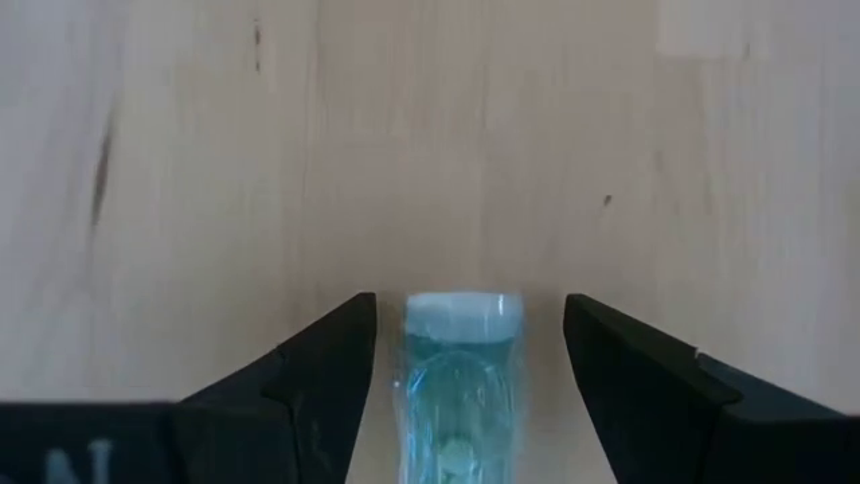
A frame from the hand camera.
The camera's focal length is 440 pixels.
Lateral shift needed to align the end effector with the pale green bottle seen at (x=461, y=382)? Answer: left 0.2 cm
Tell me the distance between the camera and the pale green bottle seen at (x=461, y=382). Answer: 11.2 cm
